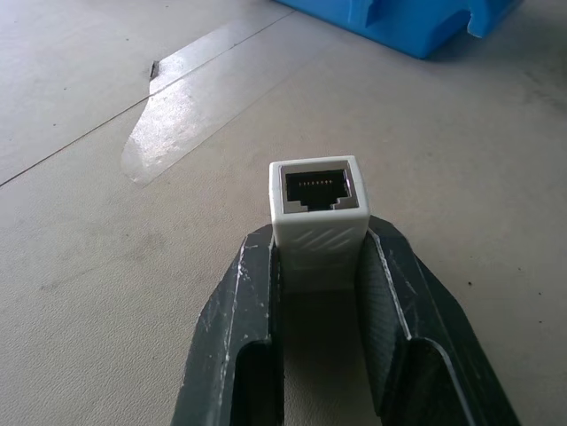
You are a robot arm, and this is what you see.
Input: How far away from the viewer does the spot at (224, 73) sit?
[1] 36.7 cm [2] 24.7 cm [3] 54.6 cm [4] 16.6 cm
Output: [4]
Input: what is distance of the spot at (299, 84) to the camera
[1] 15.8 cm [2] 4.0 cm [3] 7.9 cm
Output: [1]
Input: What's the camera's distance to the spot at (227, 123)?
[1] 7.5 cm [2] 51.4 cm [3] 27.1 cm [4] 14.3 cm
Output: [4]
Input: Is the spot at (298, 152) more distant from the camera than 9 cm?
[1] Yes [2] No
Output: [1]
Input: What's the distance from my viewpoint to the spot at (340, 406)?
[1] 50.9 cm [2] 7.4 cm [3] 26.8 cm [4] 14.1 cm
Output: [2]
Input: Range to the spot at (141, 327)?
[1] 5.5 cm [2] 14.8 cm [3] 9.0 cm
Output: [3]
